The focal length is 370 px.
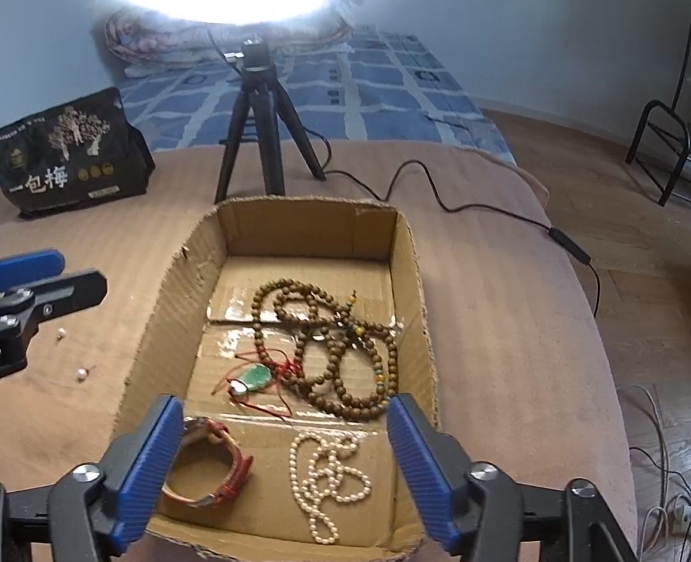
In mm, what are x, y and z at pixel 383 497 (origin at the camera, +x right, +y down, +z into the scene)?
(28, 133, 201)

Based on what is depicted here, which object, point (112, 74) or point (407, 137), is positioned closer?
point (407, 137)

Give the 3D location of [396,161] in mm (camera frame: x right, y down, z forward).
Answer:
(70, -158, 468)

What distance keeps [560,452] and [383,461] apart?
0.484 ft

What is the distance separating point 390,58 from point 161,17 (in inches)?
26.29

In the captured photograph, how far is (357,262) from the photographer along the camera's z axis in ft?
1.111

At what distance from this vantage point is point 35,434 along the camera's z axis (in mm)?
206

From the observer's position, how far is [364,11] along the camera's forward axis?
1.188 m

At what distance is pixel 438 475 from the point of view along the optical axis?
0.076 metres

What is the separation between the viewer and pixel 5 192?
13.82 inches

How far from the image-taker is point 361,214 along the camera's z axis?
308 millimetres

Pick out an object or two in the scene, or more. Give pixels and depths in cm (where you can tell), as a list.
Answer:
- pearl strand (329, 480)
- red-strapped watch (212, 469): 20.6 cm
- long brown bead necklace (335, 349)

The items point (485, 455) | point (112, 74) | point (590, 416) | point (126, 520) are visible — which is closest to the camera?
point (126, 520)

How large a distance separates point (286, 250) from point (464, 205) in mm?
216

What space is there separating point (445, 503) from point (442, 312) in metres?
0.251

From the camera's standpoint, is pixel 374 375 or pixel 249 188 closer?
pixel 374 375

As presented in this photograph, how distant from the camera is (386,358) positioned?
27.3 cm

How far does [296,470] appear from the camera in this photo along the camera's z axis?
0.212 metres
